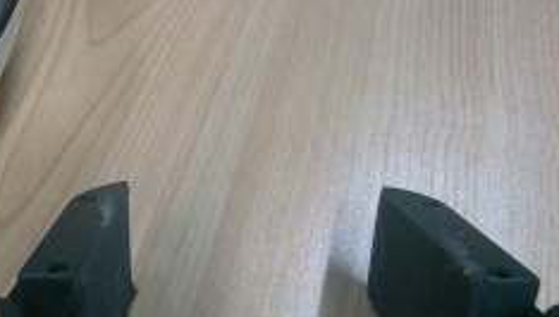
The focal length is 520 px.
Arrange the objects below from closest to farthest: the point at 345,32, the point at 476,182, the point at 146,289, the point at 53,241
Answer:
the point at 53,241
the point at 146,289
the point at 476,182
the point at 345,32

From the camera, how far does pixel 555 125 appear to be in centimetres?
14.4

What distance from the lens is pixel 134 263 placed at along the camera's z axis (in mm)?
105

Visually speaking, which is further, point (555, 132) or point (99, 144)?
point (555, 132)

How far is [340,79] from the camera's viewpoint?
0.14 meters

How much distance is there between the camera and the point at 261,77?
14.0 cm

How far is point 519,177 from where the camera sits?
13.2cm

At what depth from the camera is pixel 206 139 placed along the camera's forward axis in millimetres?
126

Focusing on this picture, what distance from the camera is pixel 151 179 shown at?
0.12 metres

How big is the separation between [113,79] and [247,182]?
46 millimetres

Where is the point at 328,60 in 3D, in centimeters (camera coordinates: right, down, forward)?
(1.3, -2.6, 14.7)

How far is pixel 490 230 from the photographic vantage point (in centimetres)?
12.3

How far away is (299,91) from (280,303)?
0.06m

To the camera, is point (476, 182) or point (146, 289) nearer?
point (146, 289)

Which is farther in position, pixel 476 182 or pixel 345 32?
pixel 345 32

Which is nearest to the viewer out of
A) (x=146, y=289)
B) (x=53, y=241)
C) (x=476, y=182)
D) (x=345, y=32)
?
(x=53, y=241)

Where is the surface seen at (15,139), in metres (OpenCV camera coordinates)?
(-0.063, -0.005, 0.118)

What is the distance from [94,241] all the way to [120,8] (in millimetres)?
96

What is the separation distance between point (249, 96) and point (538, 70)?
0.263 feet

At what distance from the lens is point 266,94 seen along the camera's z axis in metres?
0.14

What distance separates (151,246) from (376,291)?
0.05m

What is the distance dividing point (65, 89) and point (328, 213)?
7.3 cm

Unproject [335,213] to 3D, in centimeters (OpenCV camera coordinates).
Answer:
(1.2, 1.3, 11.9)
